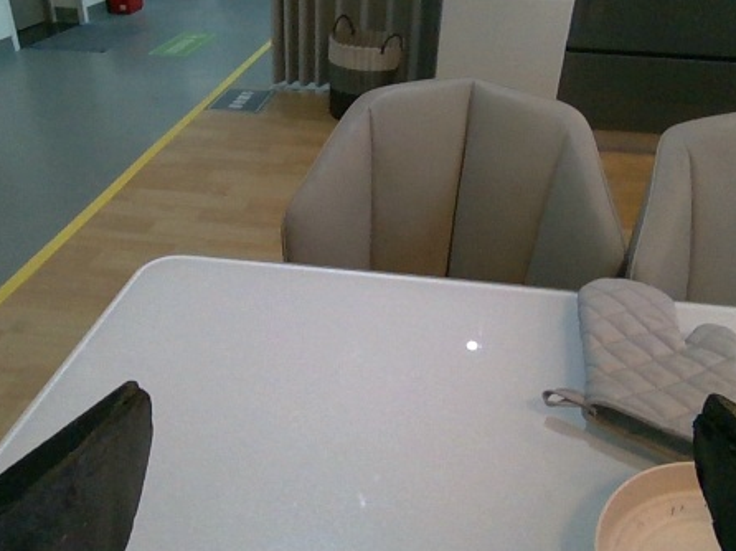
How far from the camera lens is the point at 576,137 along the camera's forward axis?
2.815 feet

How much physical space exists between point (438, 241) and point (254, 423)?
17.72 inches

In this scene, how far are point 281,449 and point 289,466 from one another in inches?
0.83

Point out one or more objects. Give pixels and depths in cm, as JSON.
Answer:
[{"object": "mitt", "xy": [649, 370], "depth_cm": 61.8}]

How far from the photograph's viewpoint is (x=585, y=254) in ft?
2.84

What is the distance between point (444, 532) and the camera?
0.49 meters

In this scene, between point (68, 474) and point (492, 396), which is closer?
point (68, 474)

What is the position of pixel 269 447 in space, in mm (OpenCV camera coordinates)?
(-85, 148, 567)

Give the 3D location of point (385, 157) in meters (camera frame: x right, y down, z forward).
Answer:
(0.023, -0.160, 0.897)

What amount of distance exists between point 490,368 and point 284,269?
0.30 m

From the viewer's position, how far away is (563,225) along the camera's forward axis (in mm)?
878

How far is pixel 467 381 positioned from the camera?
64.7 centimetres

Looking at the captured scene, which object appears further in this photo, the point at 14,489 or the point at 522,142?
the point at 522,142

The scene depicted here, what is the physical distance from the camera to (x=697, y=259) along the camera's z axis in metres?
0.88

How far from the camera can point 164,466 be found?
54.5 cm

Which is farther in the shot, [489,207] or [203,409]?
[489,207]

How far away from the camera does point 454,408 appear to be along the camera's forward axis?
2.021 ft

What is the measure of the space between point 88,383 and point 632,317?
0.55 meters
